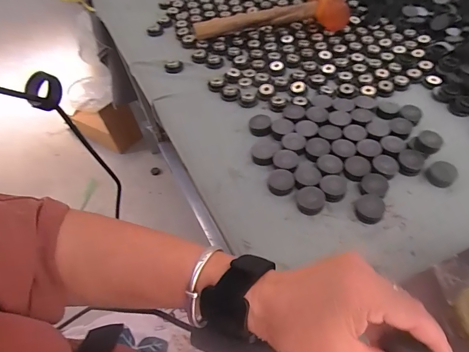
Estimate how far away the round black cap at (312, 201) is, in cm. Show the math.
Edges: (295, 200), (325, 200)
Physical size ≈ 3.7 cm
Size in the image = 325 - 295 = 30 px
Focal length ≈ 320 px
Distance = focal length · physical size / size in the image = 320 · 3.7 / 30 = 39.5 cm
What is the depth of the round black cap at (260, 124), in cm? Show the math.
Edges: (248, 124), (271, 124)
Physical size ≈ 3.4 cm
Size in the image = 271 - 248 = 23 px
Distance = focal length · physical size / size in the image = 320 · 3.4 / 23 = 47.3 cm
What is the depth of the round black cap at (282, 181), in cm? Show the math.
Edges: (266, 182), (295, 182)
Physical size ≈ 3.6 cm
Size in the image = 295 - 266 = 29 px
Distance = focal length · physical size / size in the image = 320 · 3.6 / 29 = 39.7 cm
